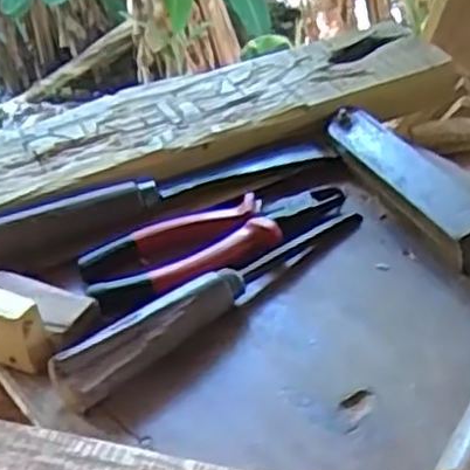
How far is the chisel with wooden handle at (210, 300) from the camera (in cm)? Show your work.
Edge pixels: (64, 404), (351, 213)
Real size ≈ 21.7 cm
Size in pixels = √((351 − 64)² + (404 − 213)²) = 345 px
Focal length ≈ 820 px
Depth = focal length × real size ÷ size in pixels = 820 × 21.7 ÷ 345 = 51.6 cm
